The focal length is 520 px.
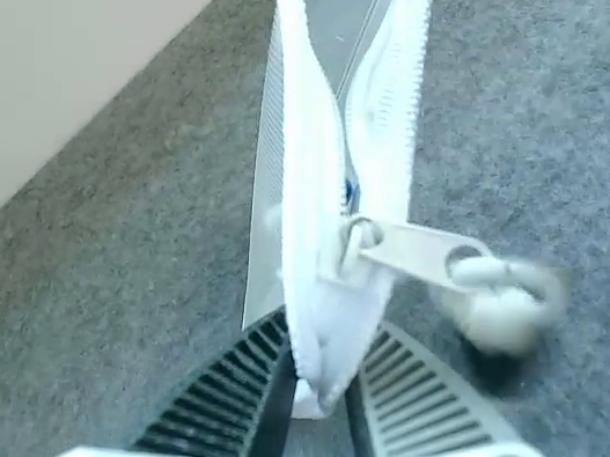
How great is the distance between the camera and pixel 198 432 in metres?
0.089

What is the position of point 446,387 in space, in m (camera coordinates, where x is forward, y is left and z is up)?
(0.095, -0.026, -0.029)

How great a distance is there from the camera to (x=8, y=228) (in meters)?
0.440

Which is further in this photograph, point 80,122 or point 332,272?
point 80,122

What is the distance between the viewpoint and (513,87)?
0.982 ft

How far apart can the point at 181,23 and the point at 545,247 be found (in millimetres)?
351

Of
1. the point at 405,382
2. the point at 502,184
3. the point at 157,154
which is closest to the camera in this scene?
the point at 405,382

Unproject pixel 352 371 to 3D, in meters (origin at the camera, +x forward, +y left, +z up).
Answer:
(0.106, -0.010, -0.029)

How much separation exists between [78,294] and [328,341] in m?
0.317

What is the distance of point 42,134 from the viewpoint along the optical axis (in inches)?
17.05

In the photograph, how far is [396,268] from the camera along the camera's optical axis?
0.101m

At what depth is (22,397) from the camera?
35.6cm

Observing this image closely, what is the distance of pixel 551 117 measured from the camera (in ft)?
0.923

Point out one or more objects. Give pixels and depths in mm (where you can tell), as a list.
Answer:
- zip slider [360, 243]: 102 mm
- white bead [499, 315]

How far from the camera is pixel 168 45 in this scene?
0.461m

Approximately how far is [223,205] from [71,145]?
18.3 centimetres

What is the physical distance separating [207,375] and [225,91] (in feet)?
1.101

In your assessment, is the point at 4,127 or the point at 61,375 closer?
the point at 61,375
